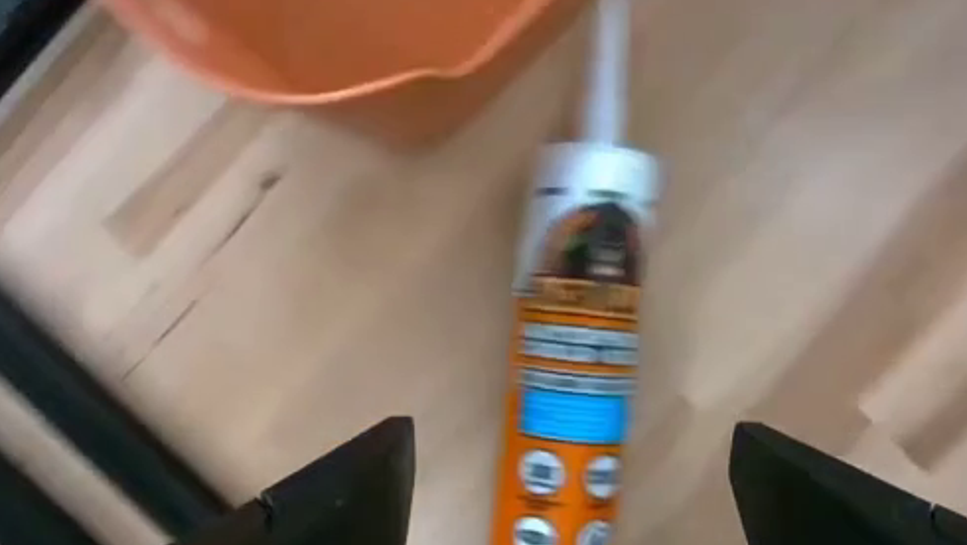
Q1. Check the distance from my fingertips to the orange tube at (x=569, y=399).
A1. Distance is 0.118m.

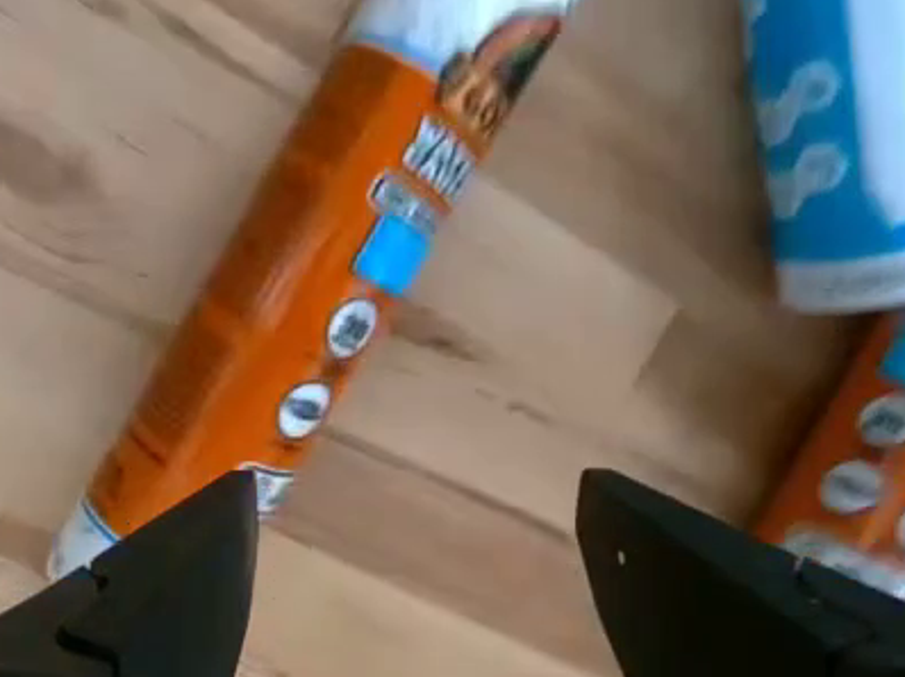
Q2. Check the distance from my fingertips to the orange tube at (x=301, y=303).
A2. Distance is 0.086m.

